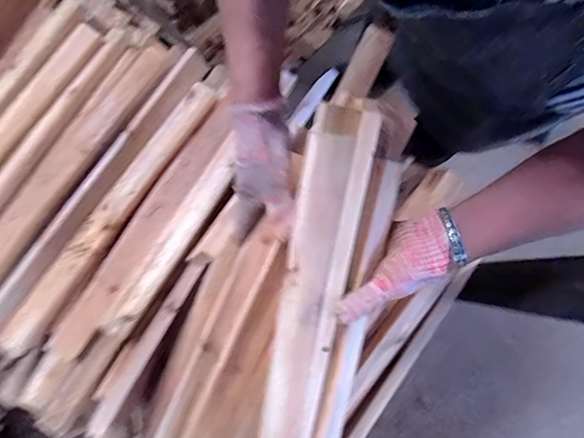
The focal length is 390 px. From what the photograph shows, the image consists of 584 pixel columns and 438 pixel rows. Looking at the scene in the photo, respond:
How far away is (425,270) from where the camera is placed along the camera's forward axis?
1.341 ft

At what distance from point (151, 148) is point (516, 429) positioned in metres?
1.408

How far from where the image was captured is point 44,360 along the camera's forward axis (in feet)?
1.940

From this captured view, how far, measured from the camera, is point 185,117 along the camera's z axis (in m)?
0.640

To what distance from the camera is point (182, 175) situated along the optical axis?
0.627m

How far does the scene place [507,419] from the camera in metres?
1.306

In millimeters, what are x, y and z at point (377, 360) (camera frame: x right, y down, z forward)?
(128, 212, 594)

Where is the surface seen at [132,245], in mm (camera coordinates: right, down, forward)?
(-246, 41, 597)

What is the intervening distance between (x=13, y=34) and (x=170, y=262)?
0.536 metres

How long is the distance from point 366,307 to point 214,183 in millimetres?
331

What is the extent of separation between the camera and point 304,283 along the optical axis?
15.39 inches

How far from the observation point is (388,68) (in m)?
0.576

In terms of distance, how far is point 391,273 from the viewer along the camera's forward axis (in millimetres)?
415

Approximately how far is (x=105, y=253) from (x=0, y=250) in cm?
14.6

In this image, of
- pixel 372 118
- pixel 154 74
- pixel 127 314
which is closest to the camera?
pixel 372 118

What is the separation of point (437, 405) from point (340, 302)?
1.150m

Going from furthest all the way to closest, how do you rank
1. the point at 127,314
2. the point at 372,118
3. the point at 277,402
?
1. the point at 127,314
2. the point at 277,402
3. the point at 372,118

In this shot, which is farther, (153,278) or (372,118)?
(153,278)

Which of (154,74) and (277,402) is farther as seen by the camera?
(154,74)

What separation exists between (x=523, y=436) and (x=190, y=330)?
1247 mm

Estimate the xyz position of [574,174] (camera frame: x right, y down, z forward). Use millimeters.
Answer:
(251, -40, 357)

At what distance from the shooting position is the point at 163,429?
526 millimetres

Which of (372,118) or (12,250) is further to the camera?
(12,250)
